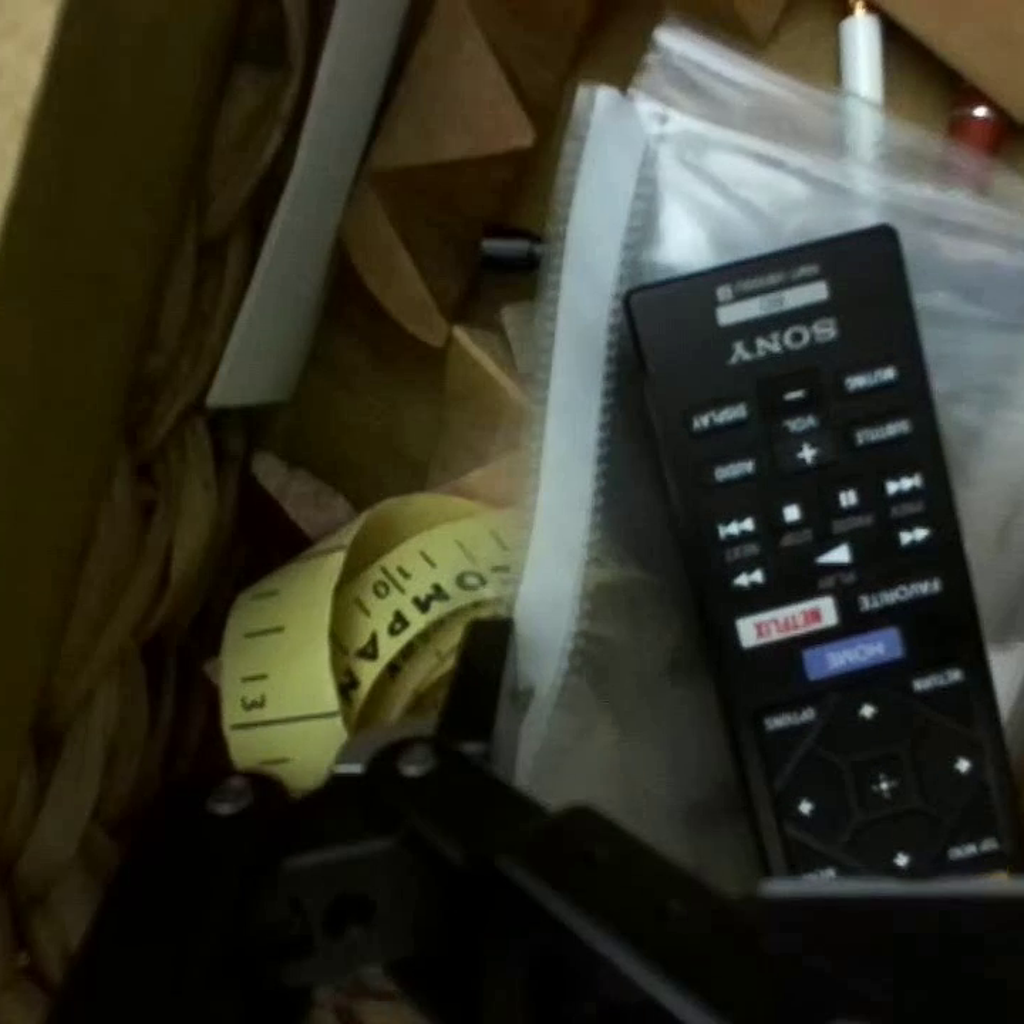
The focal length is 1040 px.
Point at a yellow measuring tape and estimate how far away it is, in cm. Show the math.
Pixel: (342, 649)
Edge pixels: (224, 726), (518, 533)
Apparent span = √((518 - 224)² + (726 - 533)²) = 352 px
Physical span ≈ 5.1 cm
Depth = focal length · physical span / apparent span = 1040 · 5.1 / 352 = 15.1 cm
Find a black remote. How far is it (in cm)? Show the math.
Pixel: (777, 339)
Edge pixels: (700, 599), (960, 544)
Apparent span = √((960 - 700)² + (599 - 544)²) = 266 px
Physical span ≈ 4.2 cm
Depth = focal length · physical span / apparent span = 1040 · 4.2 / 266 = 16.4 cm
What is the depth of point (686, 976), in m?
0.08
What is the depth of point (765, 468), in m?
0.16
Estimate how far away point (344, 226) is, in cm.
17.0
